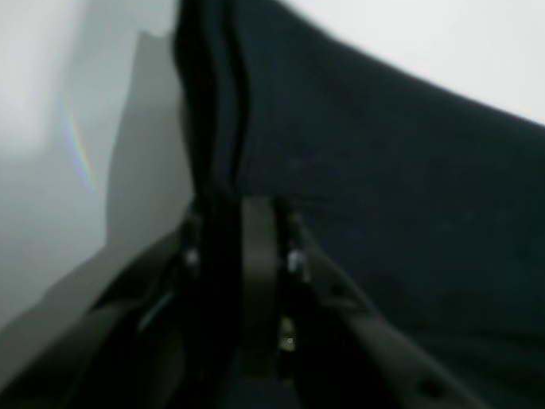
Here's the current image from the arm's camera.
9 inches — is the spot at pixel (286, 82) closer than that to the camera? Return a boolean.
True
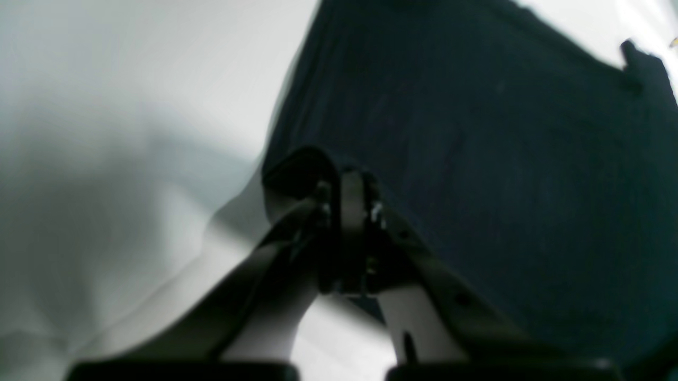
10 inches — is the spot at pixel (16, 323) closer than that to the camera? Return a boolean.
True
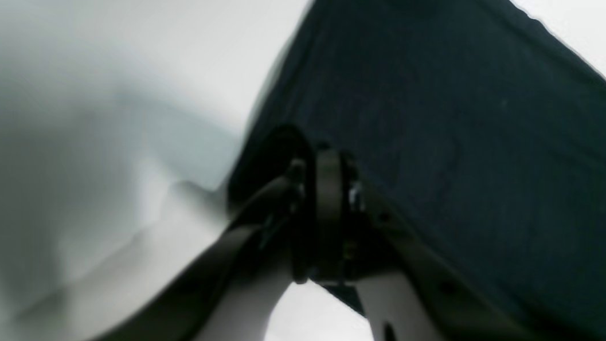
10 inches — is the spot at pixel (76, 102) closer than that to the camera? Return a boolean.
True
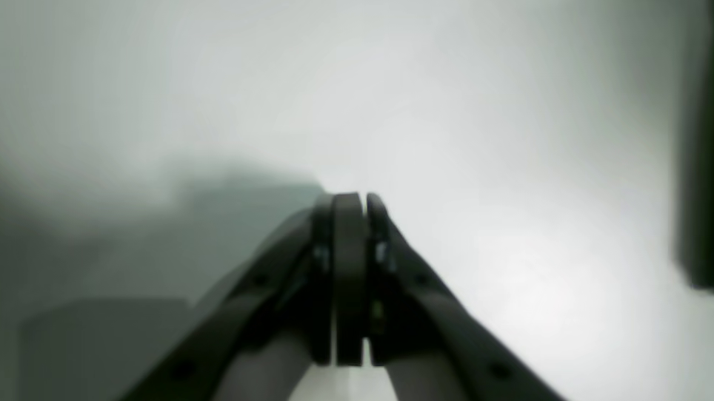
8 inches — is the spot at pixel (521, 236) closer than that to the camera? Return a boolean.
True
